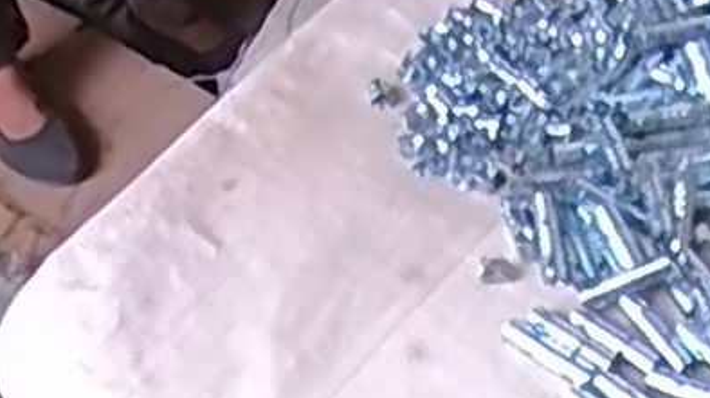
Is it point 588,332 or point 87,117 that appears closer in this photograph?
point 588,332

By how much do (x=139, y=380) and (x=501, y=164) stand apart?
7.48 inches

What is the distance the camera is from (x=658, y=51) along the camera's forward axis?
0.58m

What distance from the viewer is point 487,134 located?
0.57m

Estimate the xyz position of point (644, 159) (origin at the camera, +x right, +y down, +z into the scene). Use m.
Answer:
(0.130, -0.018, 0.536)

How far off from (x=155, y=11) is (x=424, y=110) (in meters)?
1.02

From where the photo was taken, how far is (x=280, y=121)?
59.1 centimetres

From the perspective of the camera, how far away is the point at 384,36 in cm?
60.8

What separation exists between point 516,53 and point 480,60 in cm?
1.9

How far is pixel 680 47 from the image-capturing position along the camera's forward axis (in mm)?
575

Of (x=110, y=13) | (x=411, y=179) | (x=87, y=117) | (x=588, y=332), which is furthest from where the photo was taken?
(x=110, y=13)

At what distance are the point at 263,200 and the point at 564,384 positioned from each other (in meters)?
0.17

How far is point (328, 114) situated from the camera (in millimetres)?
592

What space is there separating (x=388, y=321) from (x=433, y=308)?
21mm

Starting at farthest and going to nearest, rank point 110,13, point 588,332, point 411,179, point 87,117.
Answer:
point 110,13
point 87,117
point 411,179
point 588,332

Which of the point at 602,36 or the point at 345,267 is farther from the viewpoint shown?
the point at 602,36

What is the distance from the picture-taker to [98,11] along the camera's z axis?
1610 millimetres

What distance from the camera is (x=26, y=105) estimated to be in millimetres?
1296

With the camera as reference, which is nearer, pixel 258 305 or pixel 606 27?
pixel 258 305

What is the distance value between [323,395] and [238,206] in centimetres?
11.1

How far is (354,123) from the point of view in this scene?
23.03 inches

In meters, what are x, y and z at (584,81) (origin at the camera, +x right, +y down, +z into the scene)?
(0.111, -0.057, 0.578)

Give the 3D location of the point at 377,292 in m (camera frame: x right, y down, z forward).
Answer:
(0.010, 0.041, 0.527)
